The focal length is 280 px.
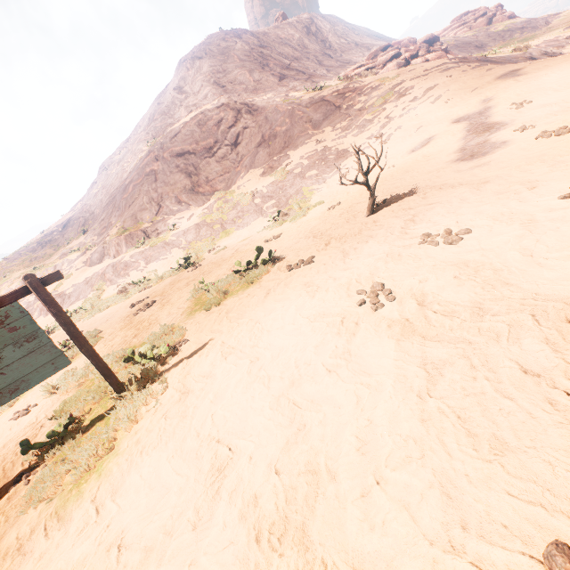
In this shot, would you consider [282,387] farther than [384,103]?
No

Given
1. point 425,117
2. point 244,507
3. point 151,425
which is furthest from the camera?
point 425,117

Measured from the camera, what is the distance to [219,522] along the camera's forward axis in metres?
2.13

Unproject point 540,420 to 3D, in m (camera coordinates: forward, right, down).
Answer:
(1.84, 1.65, 0.88)

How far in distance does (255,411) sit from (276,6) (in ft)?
325

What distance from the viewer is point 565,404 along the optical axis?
6.09 ft

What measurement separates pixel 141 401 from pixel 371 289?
12.1 feet

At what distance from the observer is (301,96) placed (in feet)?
80.4

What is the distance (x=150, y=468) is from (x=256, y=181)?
19.3 m

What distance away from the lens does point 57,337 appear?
12.4m

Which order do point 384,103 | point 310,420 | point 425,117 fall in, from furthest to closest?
1. point 384,103
2. point 425,117
3. point 310,420

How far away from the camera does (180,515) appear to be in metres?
2.34

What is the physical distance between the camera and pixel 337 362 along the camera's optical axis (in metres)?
3.18

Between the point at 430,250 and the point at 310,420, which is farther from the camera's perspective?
the point at 430,250

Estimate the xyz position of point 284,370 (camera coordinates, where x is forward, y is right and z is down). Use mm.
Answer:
(3457, -5, 1032)

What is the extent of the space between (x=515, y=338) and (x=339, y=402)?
64.1 inches

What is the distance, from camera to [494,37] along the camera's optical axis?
45.5 metres

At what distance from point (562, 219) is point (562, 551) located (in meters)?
4.14

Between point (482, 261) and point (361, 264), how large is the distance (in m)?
1.98

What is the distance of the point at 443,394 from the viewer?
90.7 inches

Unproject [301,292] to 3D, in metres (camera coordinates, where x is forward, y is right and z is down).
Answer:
(5.34, 0.31, 0.14)

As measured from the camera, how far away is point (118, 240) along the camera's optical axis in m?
21.5

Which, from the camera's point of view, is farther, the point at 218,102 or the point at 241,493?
the point at 218,102
